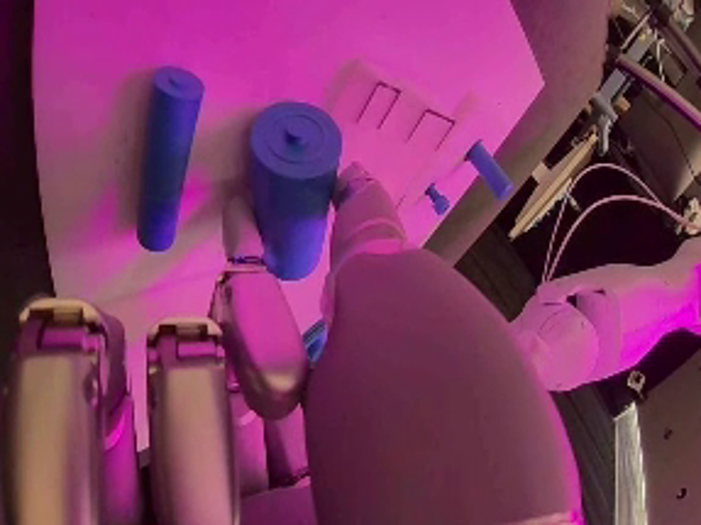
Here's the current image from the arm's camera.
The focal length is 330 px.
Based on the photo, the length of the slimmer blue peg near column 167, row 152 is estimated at 1.9 inches.
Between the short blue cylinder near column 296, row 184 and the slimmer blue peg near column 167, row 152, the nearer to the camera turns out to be the slimmer blue peg.
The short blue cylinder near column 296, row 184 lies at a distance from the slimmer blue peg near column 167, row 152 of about 1.6 inches.
